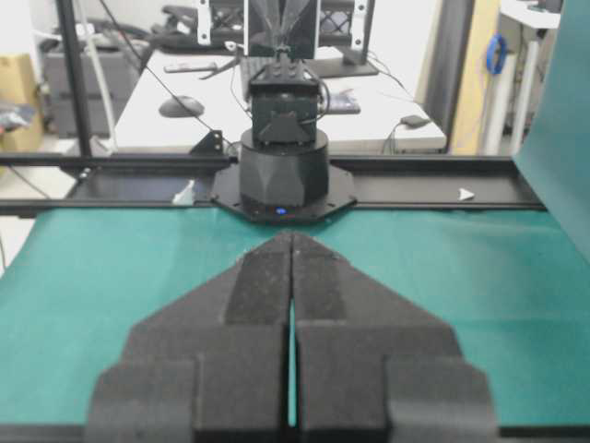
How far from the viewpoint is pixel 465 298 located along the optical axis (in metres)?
0.648

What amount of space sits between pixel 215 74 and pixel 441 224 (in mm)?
839

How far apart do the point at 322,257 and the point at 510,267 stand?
0.628 m

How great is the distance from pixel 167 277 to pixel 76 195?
0.268 metres

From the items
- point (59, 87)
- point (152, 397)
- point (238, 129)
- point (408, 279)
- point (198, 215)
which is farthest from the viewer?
point (59, 87)

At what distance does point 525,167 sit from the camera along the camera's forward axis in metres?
0.899

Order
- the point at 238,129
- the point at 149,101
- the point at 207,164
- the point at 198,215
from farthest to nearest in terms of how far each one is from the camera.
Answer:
1. the point at 149,101
2. the point at 238,129
3. the point at 207,164
4. the point at 198,215

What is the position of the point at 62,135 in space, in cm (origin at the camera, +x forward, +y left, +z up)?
(323.5, 123.7, 51.3)

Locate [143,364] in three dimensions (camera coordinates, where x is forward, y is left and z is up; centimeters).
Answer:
(8.1, 2.0, -1.8)

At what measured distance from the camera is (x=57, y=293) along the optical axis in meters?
0.648

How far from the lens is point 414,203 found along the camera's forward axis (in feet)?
2.756

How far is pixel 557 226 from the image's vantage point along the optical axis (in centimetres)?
79.2

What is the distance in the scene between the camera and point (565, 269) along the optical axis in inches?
27.53

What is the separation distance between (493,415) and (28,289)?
654 mm

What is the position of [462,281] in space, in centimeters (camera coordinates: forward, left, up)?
(67.5, -19.3, -5.8)

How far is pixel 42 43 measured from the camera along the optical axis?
10.668 ft

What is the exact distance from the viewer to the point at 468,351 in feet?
1.878

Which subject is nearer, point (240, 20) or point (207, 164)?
point (240, 20)

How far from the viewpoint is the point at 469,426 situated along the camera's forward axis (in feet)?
0.259

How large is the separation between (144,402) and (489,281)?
2.126 feet

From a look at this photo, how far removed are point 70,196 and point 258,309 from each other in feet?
2.686

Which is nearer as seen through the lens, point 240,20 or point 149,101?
point 240,20

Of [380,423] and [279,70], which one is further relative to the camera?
[279,70]
